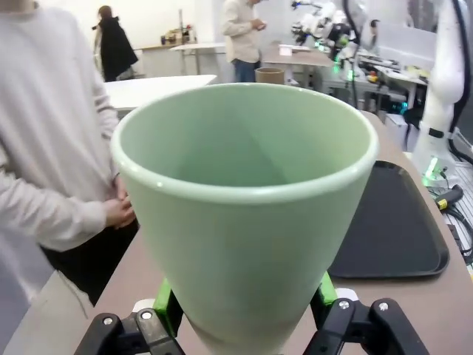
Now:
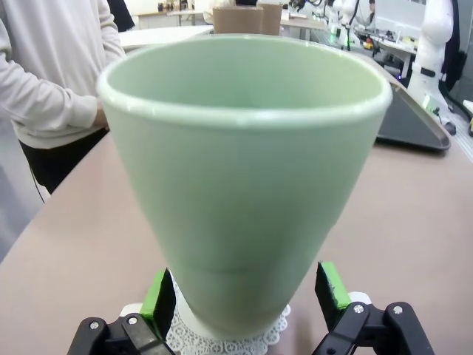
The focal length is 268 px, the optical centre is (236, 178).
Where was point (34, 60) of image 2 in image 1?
[34, 171]
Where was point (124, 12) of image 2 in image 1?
[126, 48]
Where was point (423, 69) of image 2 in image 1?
[431, 129]
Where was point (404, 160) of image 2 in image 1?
[397, 292]
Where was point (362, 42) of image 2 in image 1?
[367, 74]
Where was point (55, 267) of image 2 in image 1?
out of view
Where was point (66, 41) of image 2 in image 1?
[64, 145]
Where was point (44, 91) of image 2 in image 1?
[50, 207]
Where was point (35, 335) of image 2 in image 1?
out of view
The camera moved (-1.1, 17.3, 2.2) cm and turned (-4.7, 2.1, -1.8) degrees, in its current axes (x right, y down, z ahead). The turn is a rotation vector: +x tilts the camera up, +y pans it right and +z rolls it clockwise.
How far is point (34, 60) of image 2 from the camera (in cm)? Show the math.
Match in image 1: (34, 171)
Lens distortion: too large to triangulate
Depth ≈ 38.1 cm
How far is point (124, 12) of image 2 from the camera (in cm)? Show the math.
Match in image 1: (126, 48)
Lens distortion: too large to triangulate
Depth ≈ 310.8 cm
